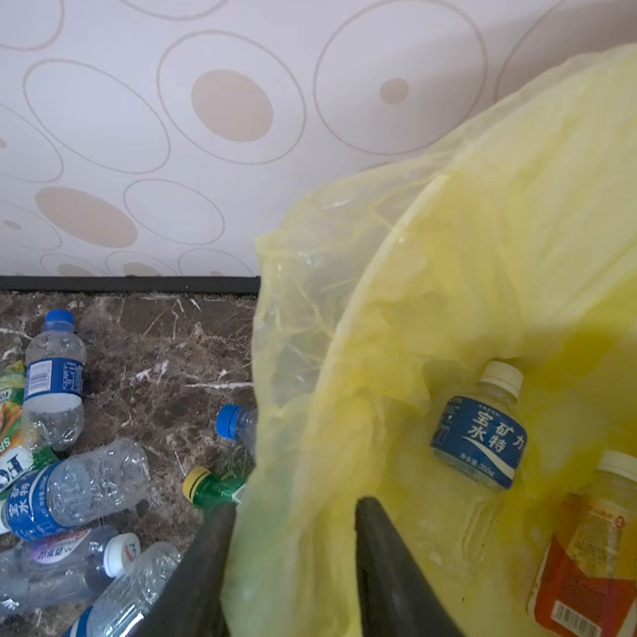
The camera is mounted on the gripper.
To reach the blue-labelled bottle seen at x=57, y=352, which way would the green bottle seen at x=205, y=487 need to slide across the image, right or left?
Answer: left
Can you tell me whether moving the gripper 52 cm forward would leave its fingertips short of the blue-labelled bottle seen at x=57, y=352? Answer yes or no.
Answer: no
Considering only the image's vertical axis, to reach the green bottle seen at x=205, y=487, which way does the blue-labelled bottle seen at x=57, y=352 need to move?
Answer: down
